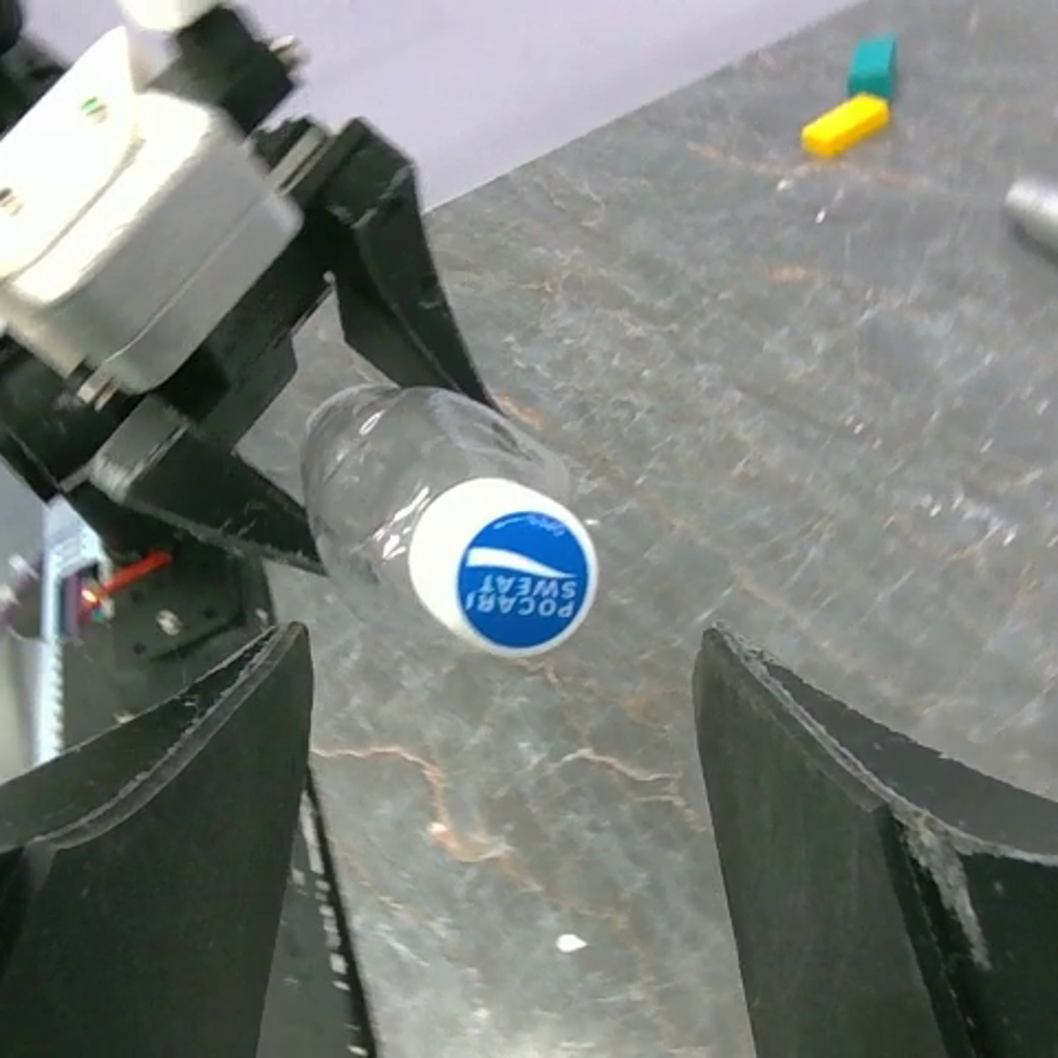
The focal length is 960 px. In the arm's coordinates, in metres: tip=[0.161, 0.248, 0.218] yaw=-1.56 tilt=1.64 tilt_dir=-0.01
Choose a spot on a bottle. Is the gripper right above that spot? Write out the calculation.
Bottle: at (457, 549)
Where the gripper would land: (723, 1027)
Offset right in the picture ≈ -0.008 m
Offset up in the picture ≈ 0.019 m
Picture right, in the arm's axes = (cos(yaw), sin(yaw)) = (cos(-1.56), sin(-1.56)) = (0.011, -1.000)
Picture up, in the arm's axes = (-sin(yaw), cos(yaw)) = (1.000, 0.011)
Move = offset right × picture right + offset up × picture up = -0.008 × (0.011, -1.000) + 0.019 × (1.000, 0.011) = (0.019, 0.008) m
Goal = tip + move = (0.161, 0.248) + (0.019, 0.008) = (0.180, 0.256) m
Distance to move = √(0.019² + 0.008²) = 0.021 m
Lined up (within 0.02 m)? 0.021 ≥ 0.02, so no
